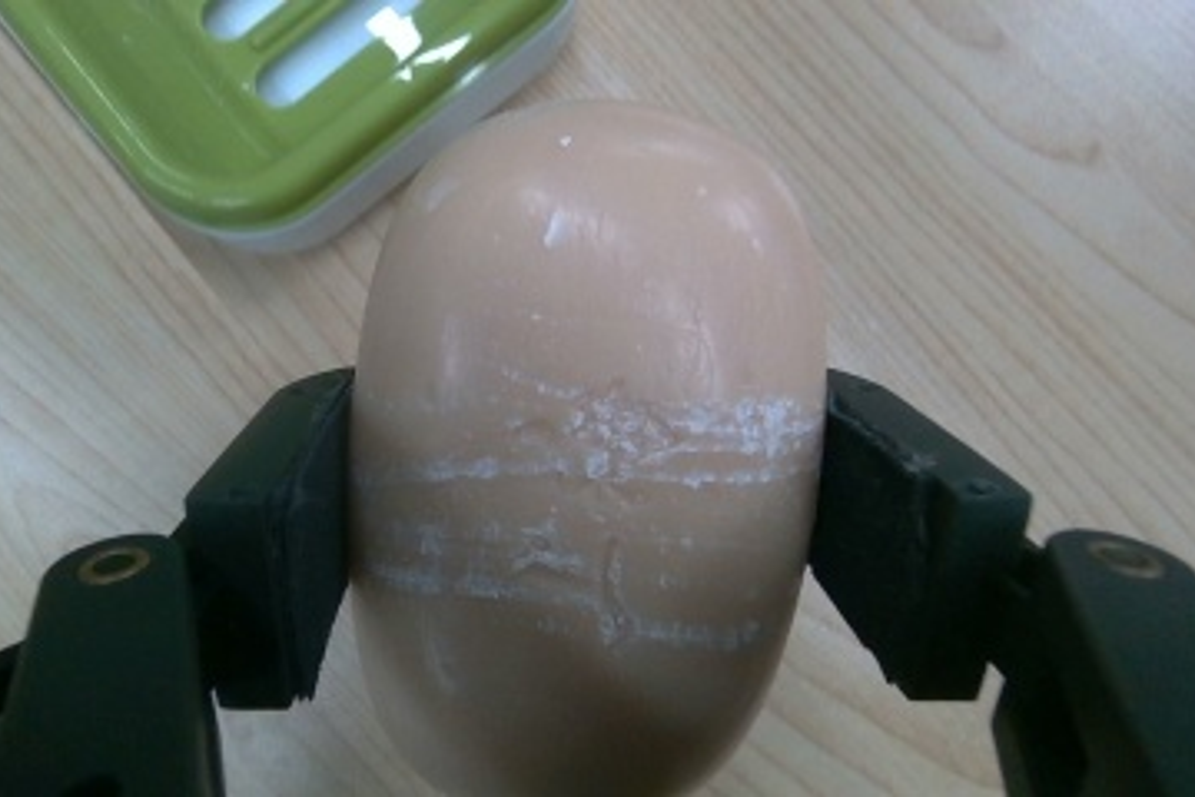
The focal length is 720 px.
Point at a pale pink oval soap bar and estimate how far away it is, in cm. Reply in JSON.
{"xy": [589, 386], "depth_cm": 7.7}
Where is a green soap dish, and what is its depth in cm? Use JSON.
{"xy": [267, 107], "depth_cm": 14.5}
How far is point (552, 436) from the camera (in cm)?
7.7
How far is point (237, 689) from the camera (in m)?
0.071
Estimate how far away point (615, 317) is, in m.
0.077
